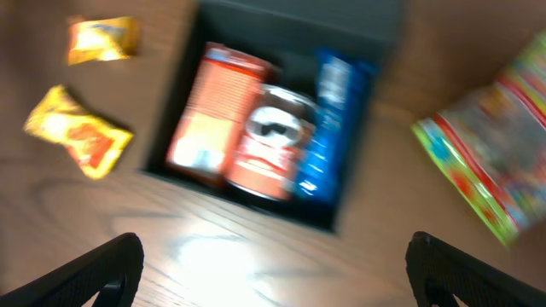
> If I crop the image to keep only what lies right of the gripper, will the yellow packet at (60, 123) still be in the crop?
no
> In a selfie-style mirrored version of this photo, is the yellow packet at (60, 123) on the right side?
yes
